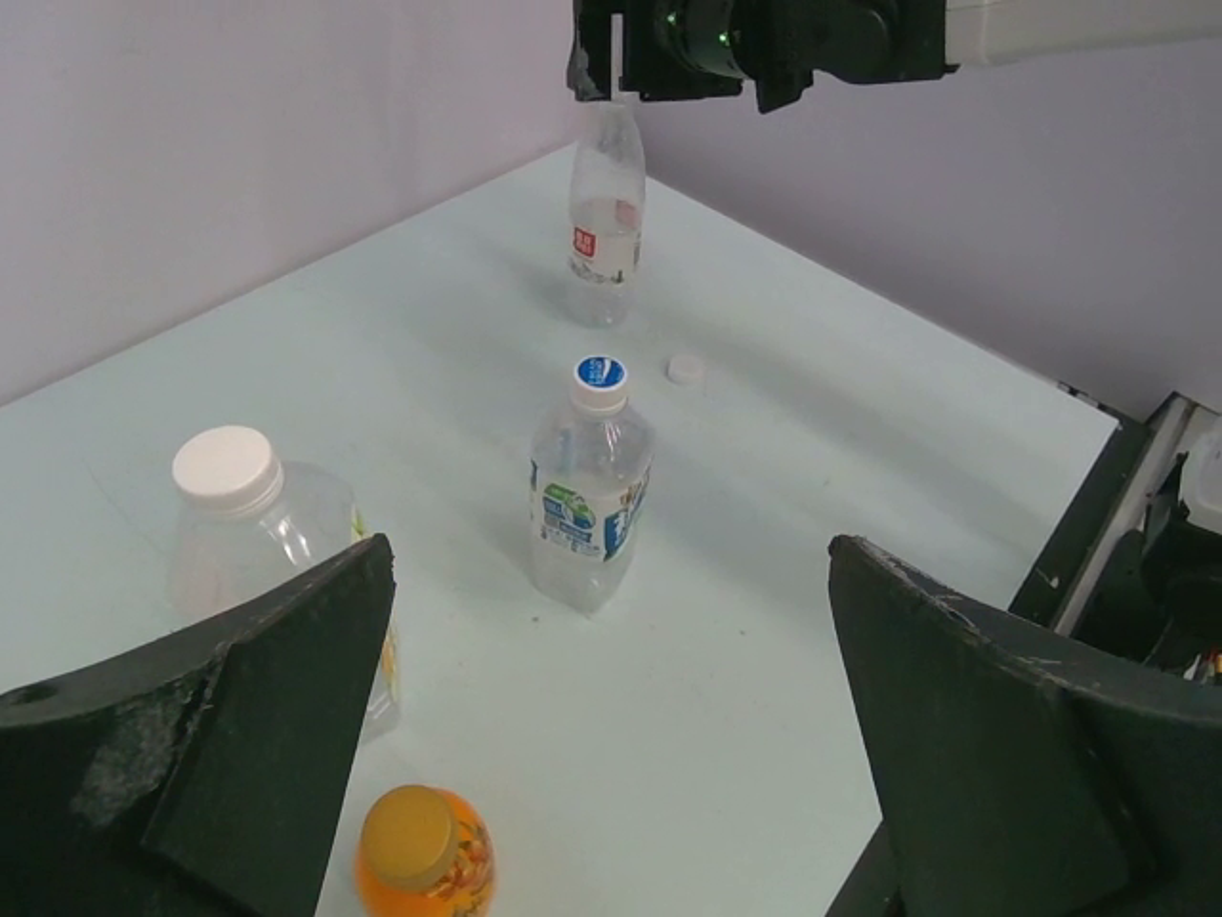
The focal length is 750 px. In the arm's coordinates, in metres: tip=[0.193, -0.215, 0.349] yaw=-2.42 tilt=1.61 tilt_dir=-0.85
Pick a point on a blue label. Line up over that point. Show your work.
Blue label: at (590, 507)
Going straight down, the gripper lands at: (571, 912)
Offset right in the image ≈ 0.003 m
Offset up in the image ≈ 0.182 m
Image right, in the arm's axes = (cos(yaw), sin(yaw)) = (cos(-2.42), sin(-2.42)) = (-0.751, -0.661)
Image up, in the arm's axes = (-sin(yaw), cos(yaw)) = (0.661, -0.751)
Move = offset right × image right + offset up × image up = 0.003 × (-0.751, -0.661) + 0.182 × (0.661, -0.751) = (0.118, -0.139) m
New position = tip + move = (0.193, -0.215) + (0.118, -0.139) = (0.311, -0.354) m
Distance to move = √(0.118² + (-0.139)²) = 0.182 m
Lined up already (within 0.02 m)? 0.182 ≥ 0.02, so no
